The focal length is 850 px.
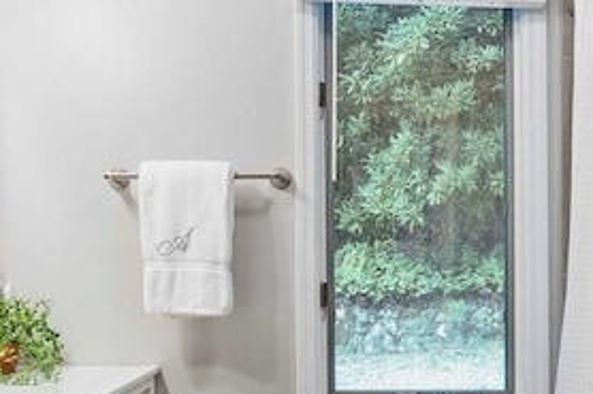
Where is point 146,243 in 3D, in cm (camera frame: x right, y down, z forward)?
(-40, 13, 228)

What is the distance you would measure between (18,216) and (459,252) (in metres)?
1.26

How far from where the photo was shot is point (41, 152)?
2.47 m

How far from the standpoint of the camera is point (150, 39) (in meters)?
2.44

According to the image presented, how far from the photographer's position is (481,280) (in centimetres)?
238

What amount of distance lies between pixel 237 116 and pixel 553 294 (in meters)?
1.01

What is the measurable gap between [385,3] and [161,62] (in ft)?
2.13

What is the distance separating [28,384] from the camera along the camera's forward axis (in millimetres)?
2099

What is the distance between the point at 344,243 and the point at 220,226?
377 mm

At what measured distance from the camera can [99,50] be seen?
2.46m

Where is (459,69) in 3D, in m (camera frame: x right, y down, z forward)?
(0.47, -0.36, 2.41)

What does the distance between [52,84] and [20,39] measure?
0.51 ft

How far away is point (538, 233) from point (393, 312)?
465mm

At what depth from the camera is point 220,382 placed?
7.79 ft

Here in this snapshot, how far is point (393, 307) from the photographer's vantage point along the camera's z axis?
239 cm

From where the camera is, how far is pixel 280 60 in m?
2.41

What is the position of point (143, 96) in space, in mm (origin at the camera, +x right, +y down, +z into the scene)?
(-424, -278, 2442)

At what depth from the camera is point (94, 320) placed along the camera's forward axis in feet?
7.95
